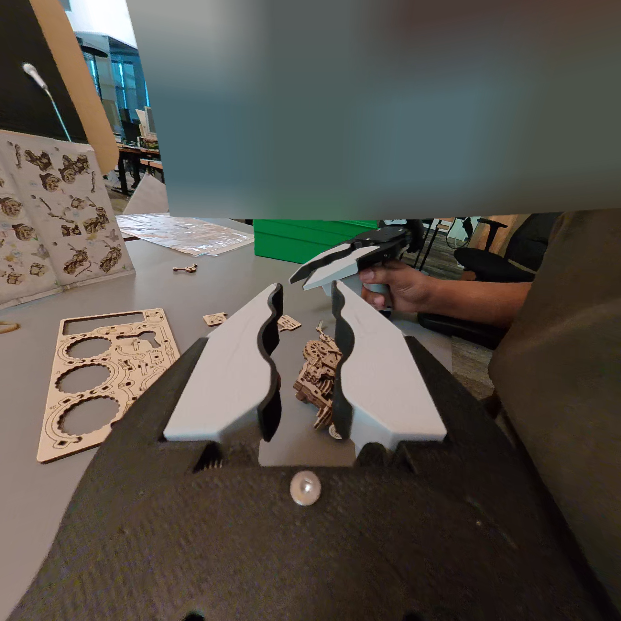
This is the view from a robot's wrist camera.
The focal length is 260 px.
(1) distance from camera to pixel x=322, y=235?
[A] 511 millimetres [B] 1045 millimetres [C] 250 millimetres
Solution: A
(2) What's the z-distance of pixel x=27, y=5 from the camera?
[A] 298 millimetres [B] 151 millimetres
Solution: A
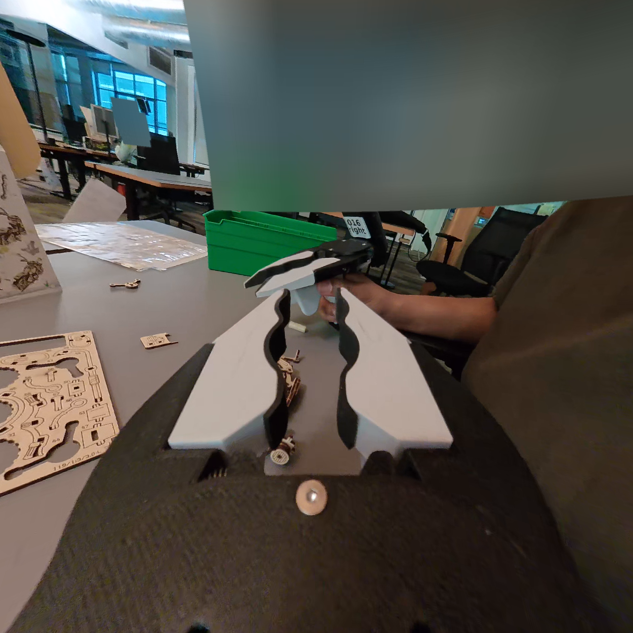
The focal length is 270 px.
(3) distance from camera to pixel x=285, y=306?
[A] 206 millimetres [B] 344 millimetres [C] 123 millimetres [D] 74 millimetres
Solution: C
(4) What's the z-distance of pixel x=525, y=445 from the camera?
[A] 1799 millimetres [B] 382 millimetres [C] 828 millimetres [D] 176 millimetres
Solution: D
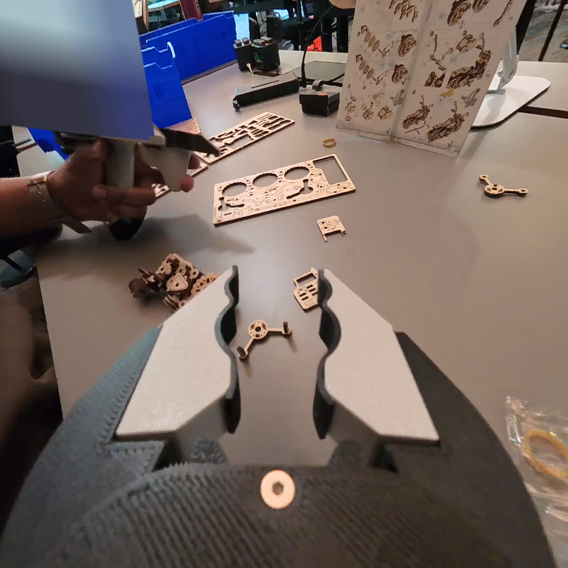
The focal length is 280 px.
(5) distance from camera to pixel x=453, y=503?
[A] 34 millimetres [B] 51 millimetres
Solution: B
(6) What's the z-distance of pixel x=501, y=414 from the camera?
[A] 154 millimetres [B] 255 millimetres
Solution: A
